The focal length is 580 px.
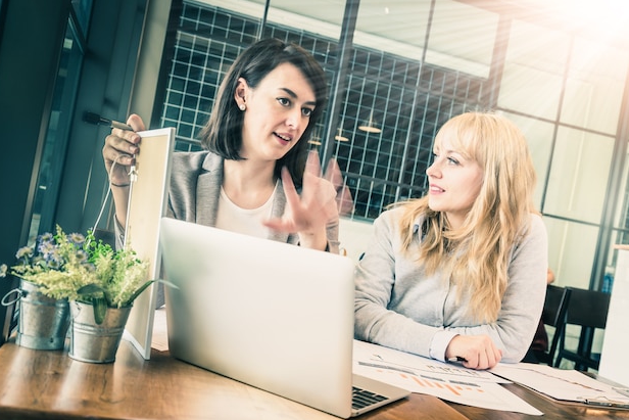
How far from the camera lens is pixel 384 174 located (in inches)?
248

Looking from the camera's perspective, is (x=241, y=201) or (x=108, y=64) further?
(x=108, y=64)

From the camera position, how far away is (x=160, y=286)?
1360 mm

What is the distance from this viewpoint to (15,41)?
1299 mm

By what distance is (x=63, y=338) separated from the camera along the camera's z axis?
0.87m

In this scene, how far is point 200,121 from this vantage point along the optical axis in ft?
18.0

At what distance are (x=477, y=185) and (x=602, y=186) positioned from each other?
526 centimetres

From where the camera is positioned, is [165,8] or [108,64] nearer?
[108,64]

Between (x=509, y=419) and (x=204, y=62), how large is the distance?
16.0ft

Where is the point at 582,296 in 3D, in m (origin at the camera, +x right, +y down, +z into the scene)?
(1.55, 0.50, 3.34)

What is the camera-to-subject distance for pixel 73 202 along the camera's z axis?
2.94 m

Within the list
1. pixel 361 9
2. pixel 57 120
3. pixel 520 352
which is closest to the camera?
pixel 520 352

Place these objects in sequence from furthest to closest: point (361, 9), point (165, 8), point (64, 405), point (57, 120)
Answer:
point (361, 9), point (165, 8), point (57, 120), point (64, 405)

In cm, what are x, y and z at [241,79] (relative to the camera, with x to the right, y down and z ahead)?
(-24, -44, 193)

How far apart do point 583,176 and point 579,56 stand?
4.42ft

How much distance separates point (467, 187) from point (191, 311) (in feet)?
3.80

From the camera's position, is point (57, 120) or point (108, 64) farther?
point (108, 64)

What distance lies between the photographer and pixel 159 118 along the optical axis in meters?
4.74

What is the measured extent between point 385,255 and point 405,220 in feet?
0.42

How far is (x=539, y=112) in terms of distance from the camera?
6.44 metres

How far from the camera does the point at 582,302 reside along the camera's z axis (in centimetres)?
332

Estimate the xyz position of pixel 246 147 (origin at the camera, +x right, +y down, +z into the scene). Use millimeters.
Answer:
(-219, -201, 1869)

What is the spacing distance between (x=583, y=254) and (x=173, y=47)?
4696 millimetres
